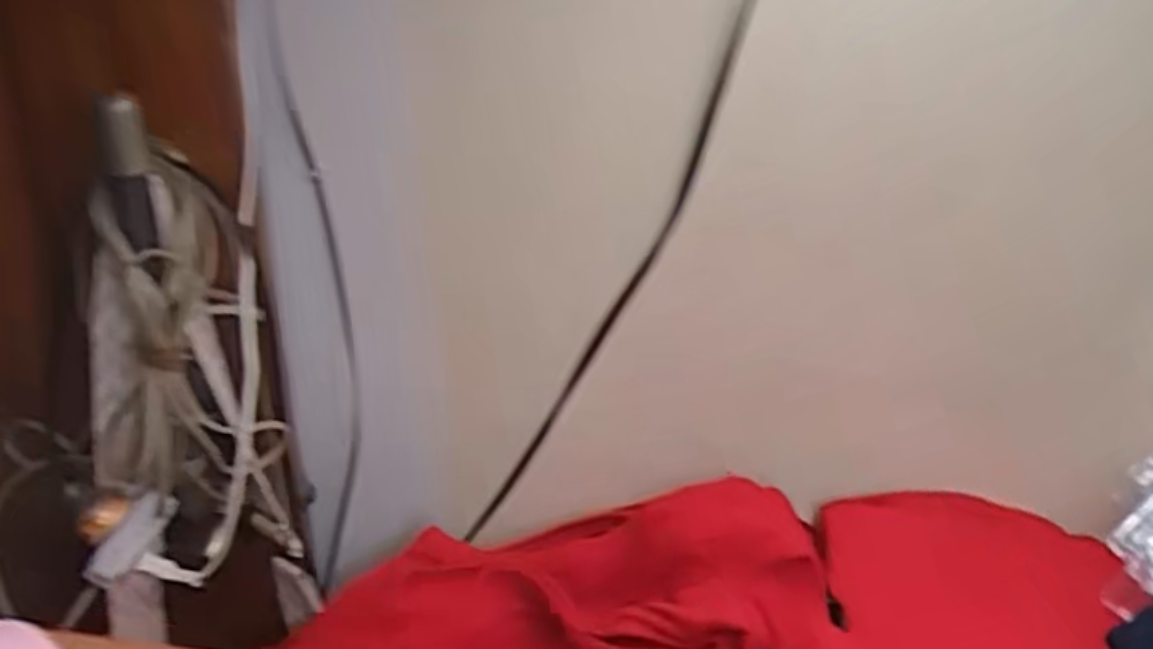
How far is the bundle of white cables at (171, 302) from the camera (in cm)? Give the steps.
Edges: (134, 100), (199, 585)
Physical span ≈ 32.2 cm
Apparent span = sqrt((199 - 134)^2 + (585 - 100)^2) = 489 px
Focal length ≈ 1020 px
Distance = focal length * physical span / apparent span = 1020 * 32.2 / 489 = 67.2 cm
